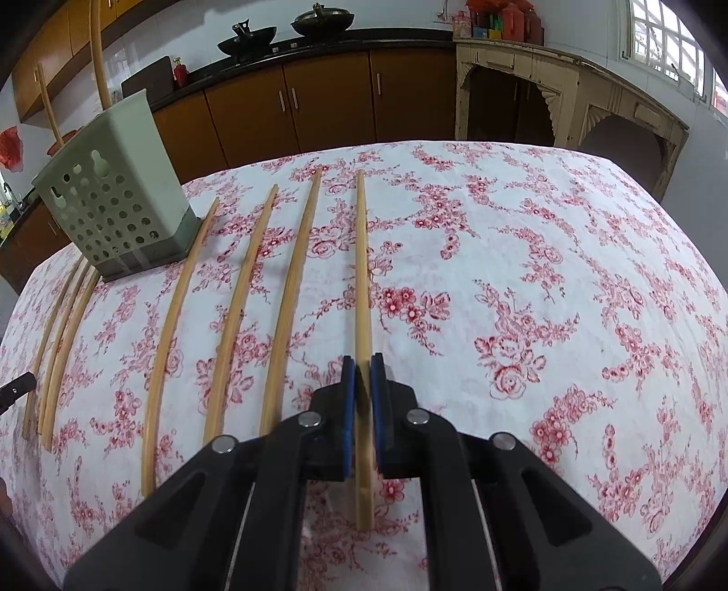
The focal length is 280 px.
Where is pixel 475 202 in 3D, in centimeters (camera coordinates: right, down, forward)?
(9.5, -8.0, 21.5)

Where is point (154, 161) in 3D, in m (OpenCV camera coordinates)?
(-0.162, -0.105, 0.154)

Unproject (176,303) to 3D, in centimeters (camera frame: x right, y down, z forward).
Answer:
(-13.4, 0.5, 17.0)

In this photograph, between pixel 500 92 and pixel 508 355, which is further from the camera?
pixel 500 92

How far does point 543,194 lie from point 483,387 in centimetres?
21.8

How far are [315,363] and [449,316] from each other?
0.247 feet

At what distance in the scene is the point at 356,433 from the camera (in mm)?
113

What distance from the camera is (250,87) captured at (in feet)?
3.02

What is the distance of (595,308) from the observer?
0.14 metres

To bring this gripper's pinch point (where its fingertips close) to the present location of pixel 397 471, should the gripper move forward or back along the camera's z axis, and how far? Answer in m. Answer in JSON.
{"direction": "back", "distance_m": 0.061}

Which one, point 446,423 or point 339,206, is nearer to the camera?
point 446,423

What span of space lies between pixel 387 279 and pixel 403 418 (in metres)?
0.10

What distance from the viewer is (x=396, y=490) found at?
0.10 metres

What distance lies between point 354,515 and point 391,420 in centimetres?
5.5

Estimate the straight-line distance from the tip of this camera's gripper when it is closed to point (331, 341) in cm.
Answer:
2.7

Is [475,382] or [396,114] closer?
[475,382]

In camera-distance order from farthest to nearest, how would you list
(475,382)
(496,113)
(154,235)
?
(496,113) > (154,235) > (475,382)

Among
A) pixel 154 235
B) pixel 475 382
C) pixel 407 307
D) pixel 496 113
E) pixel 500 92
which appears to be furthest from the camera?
pixel 496 113

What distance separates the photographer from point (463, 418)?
0.11 metres

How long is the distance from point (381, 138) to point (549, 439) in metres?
1.44

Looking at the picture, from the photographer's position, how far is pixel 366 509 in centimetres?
9.1

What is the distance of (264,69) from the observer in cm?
86.7

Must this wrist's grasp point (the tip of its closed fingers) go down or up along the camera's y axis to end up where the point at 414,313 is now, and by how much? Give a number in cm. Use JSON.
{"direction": "up", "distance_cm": 2.7}

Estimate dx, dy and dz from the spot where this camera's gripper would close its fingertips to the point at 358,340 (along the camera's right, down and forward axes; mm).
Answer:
(-3, -14, 12)

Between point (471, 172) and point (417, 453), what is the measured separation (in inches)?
10.49

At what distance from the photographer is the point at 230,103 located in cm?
95.5

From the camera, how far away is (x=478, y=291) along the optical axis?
15.6cm
